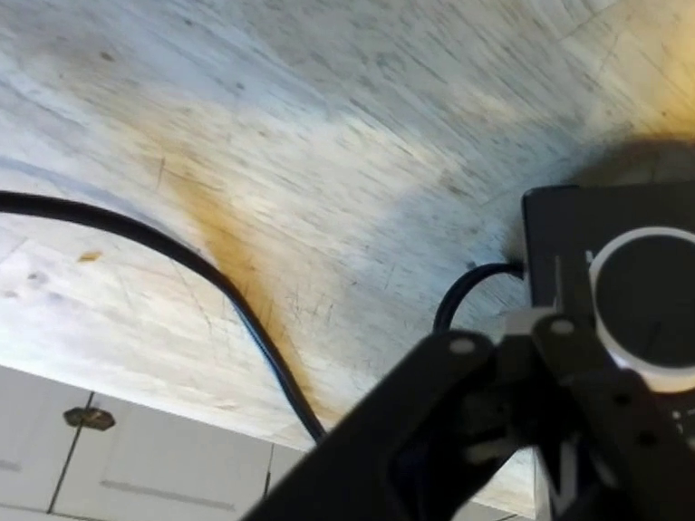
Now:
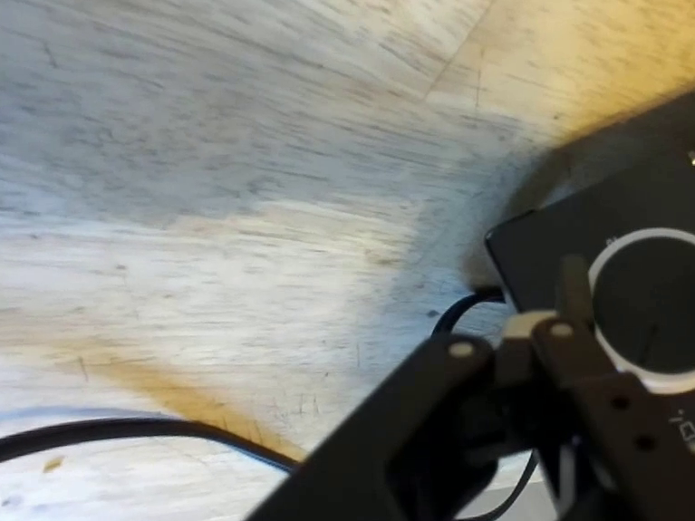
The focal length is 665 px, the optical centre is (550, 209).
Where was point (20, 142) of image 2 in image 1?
out of view
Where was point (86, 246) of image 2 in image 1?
[223, 51]
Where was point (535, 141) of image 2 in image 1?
[635, 129]
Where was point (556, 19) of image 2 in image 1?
out of view
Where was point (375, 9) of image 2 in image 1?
out of view
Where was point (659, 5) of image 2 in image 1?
out of view
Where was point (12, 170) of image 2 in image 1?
out of view
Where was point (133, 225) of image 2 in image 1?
[269, 49]
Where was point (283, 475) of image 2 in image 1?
[267, 372]
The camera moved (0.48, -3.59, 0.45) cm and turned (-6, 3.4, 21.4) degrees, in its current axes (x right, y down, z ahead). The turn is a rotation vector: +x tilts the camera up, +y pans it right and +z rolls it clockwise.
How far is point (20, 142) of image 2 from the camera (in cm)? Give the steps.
In image 1: out of view, so can't triangulate
Estimated depth ≈ 15.3 cm
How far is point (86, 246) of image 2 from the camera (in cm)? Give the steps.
In image 1: (223, 51)
Lens distortion: small
Without the rotation = (223, 51) rotated by (6, -3.4, -21.4) degrees = (115, 117)
Shift in y = 117 - 246 = -129 px
Pixels from centre = 117 - 209 = -92 px
Depth = (focal length · move down - pixels from centre · move ahead) / shift = (665 · (-3.59) - (-92) · 0.45) / (-129) = (-2387.35 - (-41.4)) / (-129) = -2345.95 / (-129) = 18.2 cm
